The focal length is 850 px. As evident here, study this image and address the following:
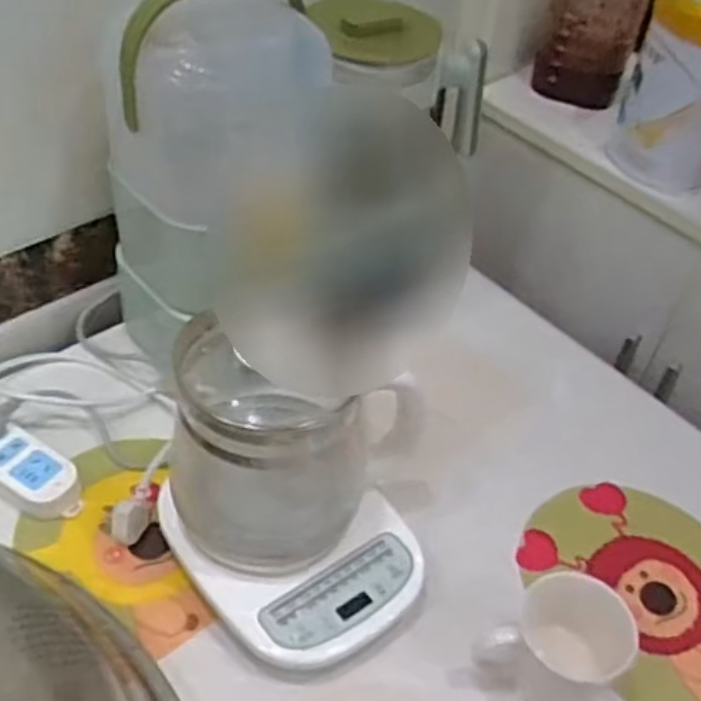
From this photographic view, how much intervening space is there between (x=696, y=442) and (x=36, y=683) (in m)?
0.67

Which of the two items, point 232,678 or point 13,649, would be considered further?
point 232,678

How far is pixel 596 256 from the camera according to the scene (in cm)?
102.7

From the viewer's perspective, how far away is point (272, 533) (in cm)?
65.7

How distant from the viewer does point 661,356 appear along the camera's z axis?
1023 millimetres

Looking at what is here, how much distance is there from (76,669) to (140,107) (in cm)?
41.4

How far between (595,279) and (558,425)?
191 mm

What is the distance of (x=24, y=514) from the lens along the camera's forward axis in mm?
714

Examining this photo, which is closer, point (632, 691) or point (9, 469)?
point (632, 691)

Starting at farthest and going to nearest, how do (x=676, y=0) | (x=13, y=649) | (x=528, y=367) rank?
(x=528, y=367) > (x=676, y=0) > (x=13, y=649)

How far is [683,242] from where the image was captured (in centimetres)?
96.2

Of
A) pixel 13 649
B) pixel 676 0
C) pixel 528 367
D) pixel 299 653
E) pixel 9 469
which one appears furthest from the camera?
pixel 528 367

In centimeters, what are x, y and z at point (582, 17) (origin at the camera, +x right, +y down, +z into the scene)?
(27.5, -39.4, 102.4)

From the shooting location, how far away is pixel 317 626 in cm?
62.9

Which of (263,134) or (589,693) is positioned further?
(263,134)

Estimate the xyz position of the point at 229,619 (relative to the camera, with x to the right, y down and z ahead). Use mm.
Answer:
(-93, 206, 639)

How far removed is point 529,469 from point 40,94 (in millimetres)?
667

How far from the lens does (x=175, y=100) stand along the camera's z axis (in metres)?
0.66

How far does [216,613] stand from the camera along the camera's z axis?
0.65 metres

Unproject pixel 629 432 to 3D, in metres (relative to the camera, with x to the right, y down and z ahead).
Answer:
(0.309, 0.091, 0.932)

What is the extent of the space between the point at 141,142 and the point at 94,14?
0.432 feet

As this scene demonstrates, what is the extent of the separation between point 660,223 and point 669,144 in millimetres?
89

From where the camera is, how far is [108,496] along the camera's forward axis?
0.73 metres
